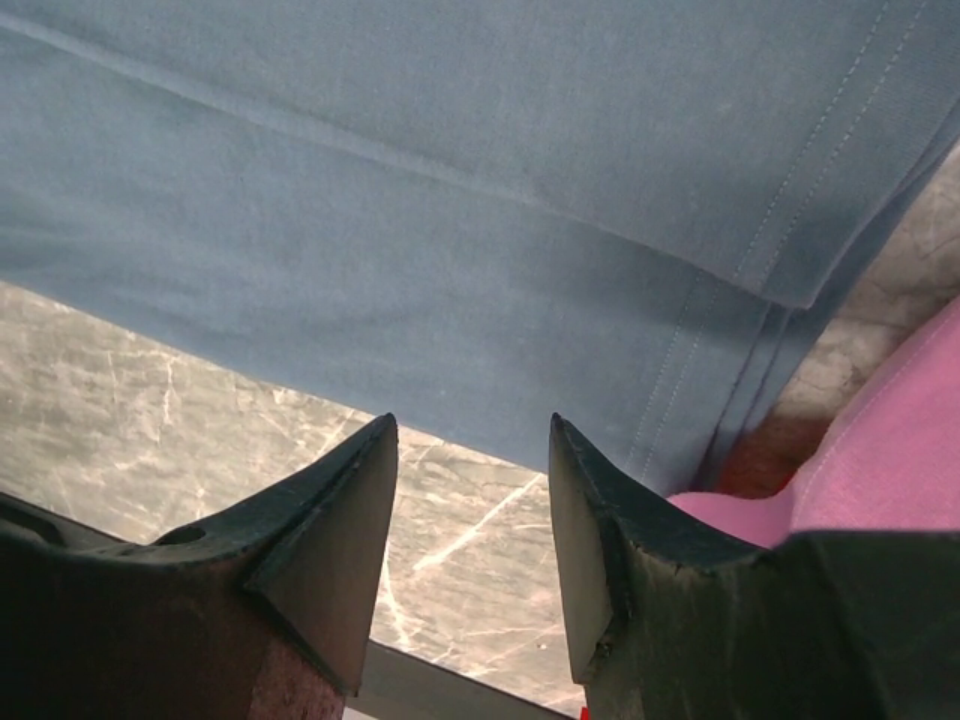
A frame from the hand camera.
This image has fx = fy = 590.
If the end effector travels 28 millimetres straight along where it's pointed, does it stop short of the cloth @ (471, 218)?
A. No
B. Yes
B

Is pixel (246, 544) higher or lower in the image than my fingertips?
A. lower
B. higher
A

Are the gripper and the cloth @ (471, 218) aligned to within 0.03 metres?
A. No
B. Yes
B

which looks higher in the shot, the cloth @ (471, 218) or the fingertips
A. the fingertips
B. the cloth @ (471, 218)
B

